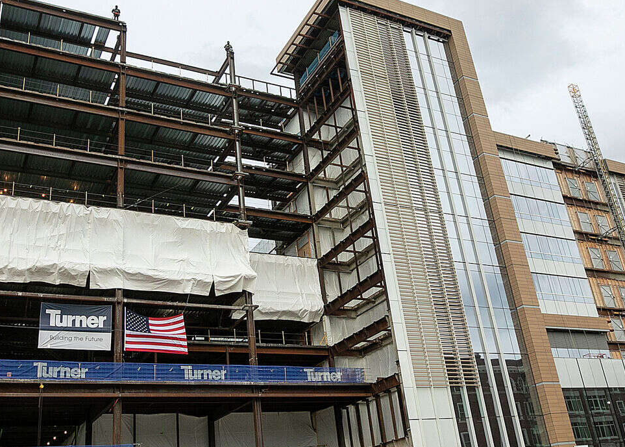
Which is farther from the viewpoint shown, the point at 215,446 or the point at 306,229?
the point at 306,229

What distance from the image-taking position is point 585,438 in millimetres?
37865

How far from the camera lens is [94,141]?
42.0 m

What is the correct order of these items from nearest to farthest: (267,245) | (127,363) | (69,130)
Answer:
(127,363)
(69,130)
(267,245)

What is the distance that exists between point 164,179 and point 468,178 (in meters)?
20.1

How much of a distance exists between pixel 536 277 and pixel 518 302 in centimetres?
519

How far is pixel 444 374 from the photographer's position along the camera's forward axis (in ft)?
117

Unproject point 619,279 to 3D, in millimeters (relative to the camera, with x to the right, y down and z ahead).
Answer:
(25829, 4676, 52459)

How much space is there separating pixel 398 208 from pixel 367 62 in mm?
10992

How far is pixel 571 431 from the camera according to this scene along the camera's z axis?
36866mm

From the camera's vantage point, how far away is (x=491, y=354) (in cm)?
3718

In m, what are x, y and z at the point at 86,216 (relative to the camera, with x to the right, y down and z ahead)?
(-12.19, -0.39, 35.15)

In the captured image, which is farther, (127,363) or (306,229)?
(306,229)

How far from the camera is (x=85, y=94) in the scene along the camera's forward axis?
42.2m

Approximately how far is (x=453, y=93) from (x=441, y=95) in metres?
1.38

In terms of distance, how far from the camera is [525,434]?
35.7m

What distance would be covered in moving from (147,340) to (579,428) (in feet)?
85.3

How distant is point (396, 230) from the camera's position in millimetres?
38468

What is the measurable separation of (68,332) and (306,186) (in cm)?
2038

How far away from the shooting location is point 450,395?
3528 centimetres

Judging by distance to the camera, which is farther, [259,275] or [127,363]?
[259,275]

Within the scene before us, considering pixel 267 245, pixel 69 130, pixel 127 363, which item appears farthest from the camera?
pixel 267 245

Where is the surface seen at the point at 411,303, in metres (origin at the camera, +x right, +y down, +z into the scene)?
(5.80, 4.62, 36.70)
